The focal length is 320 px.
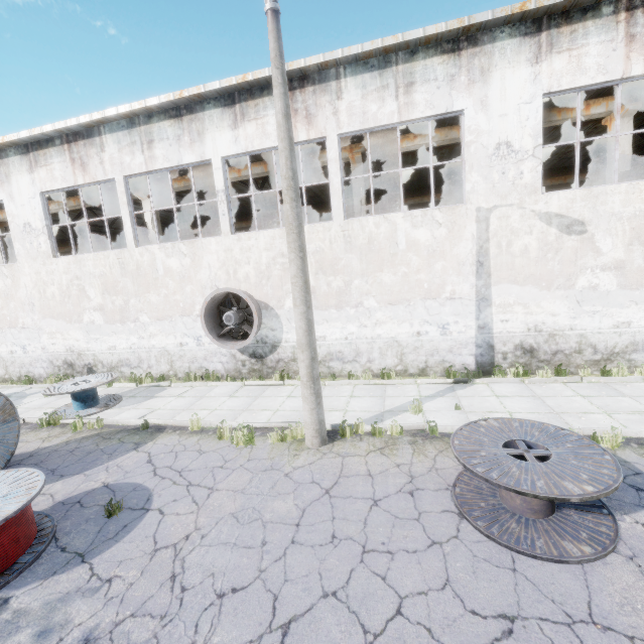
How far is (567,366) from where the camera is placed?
982 centimetres

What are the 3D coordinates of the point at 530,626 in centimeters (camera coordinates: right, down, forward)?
(213, 311, 329)

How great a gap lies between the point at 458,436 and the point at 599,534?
1972mm

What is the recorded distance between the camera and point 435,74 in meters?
9.31

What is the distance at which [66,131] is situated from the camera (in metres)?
12.2

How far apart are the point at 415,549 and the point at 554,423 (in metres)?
4.87

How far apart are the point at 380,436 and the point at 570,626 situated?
13.7 ft

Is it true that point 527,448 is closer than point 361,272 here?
Yes

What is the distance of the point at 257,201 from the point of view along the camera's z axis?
1034 inches

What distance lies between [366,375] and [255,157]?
13.1 metres

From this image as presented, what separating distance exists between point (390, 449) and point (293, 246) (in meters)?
4.63

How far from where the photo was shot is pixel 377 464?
20.5 ft

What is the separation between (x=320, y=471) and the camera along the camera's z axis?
6206 mm

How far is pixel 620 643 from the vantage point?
3.08 meters

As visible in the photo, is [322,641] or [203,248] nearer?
[322,641]

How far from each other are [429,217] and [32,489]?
10.9 meters

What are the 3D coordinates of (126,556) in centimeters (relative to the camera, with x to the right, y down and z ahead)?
(-281, 337, 462)

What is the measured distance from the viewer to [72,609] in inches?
155

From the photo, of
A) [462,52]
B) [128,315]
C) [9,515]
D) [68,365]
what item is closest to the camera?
[9,515]

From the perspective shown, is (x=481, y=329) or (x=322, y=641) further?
(x=481, y=329)

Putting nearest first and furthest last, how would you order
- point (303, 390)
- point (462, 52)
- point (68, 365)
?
point (303, 390)
point (462, 52)
point (68, 365)

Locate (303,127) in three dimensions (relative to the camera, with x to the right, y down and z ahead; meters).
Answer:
(-0.58, -6.25, 10.37)

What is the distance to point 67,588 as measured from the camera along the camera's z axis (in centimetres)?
422
